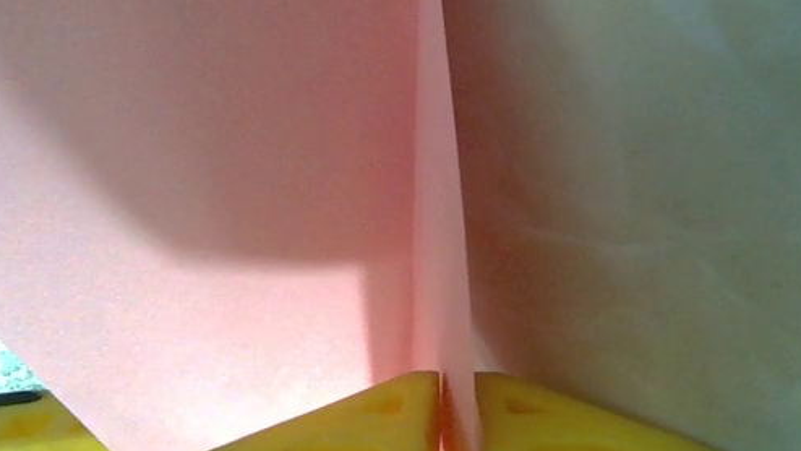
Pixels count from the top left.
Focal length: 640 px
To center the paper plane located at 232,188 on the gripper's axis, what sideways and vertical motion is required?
left by 0.039 meters / up by 0.021 meters
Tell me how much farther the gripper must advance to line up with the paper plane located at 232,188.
0.027 meters
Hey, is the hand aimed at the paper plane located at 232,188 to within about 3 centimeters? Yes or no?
no
